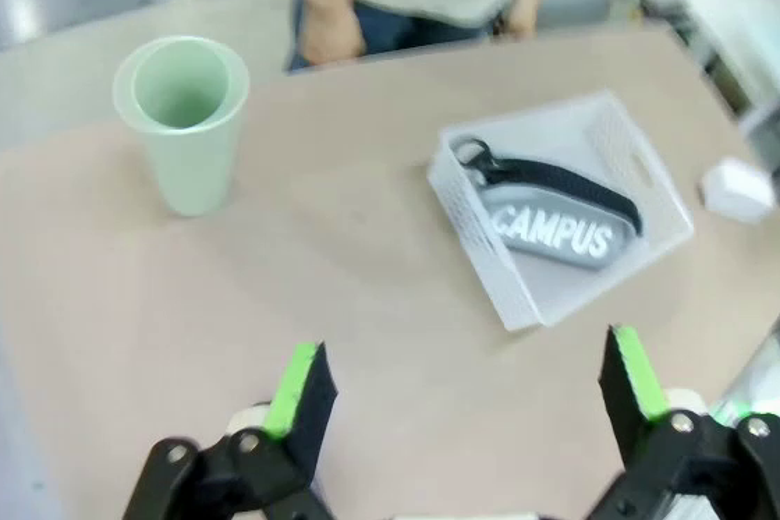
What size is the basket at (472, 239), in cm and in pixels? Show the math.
Physical size ≈ 21.6 cm
Edge pixels: (514, 113), (608, 290)
Size in pixels = √((608 − 514)² + (290 − 113)²) = 200 px
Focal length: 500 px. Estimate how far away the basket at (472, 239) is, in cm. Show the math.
Distance = focal length × physical size ÷ size in pixels = 500 × 21.6 ÷ 200 = 54.0 cm
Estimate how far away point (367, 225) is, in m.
0.505
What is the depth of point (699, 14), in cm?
171.0
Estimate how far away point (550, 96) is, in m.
0.696
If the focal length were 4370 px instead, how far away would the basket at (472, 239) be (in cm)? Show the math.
Distance = focal length × physical size ÷ size in pixels = 4370 × 21.6 ÷ 200 = 472.0 cm
